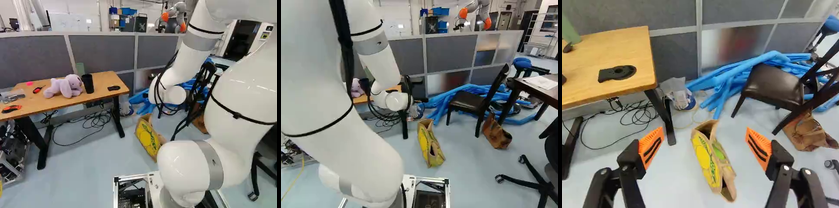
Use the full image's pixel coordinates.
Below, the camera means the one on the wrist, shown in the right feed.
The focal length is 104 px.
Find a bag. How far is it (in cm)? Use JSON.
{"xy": [713, 160], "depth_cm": 64.7}
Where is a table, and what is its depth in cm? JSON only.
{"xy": [610, 64], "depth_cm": 42.9}
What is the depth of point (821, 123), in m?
1.12
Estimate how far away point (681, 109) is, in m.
1.12
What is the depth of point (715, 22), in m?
0.85
